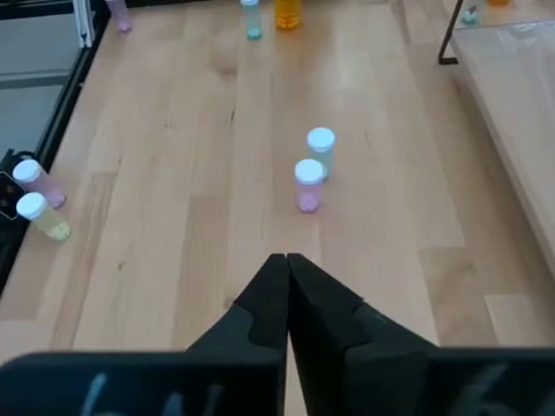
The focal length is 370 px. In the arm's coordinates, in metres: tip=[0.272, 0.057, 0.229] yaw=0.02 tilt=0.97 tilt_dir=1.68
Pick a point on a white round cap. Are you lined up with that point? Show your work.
White round cap: at (31, 206)
Spot straight below the gripper: (306, 391)
Error right in the picture ≈ -0.257 m
Error up in the picture ≈ 0.160 m
Picture right, in the arm's axes = (cos(yaw), sin(yaw)) = (cos(0.02), sin(0.02)) = (1.000, 0.020)
Picture up, in the arm's axes = (-sin(yaw), cos(yaw)) = (-0.020, 1.000)
Move = error right × picture right + error up × picture up = -0.257 × (1.000, 0.020) + 0.160 × (-0.020, 1.000) = (-0.260, 0.155) m
New position = tip + move = (0.272, 0.057) + (-0.260, 0.155) = (0.012, 0.212) m
Distance to move = √((-0.260)² + 0.155²) = 0.303 m
Lined up (within 0.02 m)? 0.303 ≥ 0.02, so no
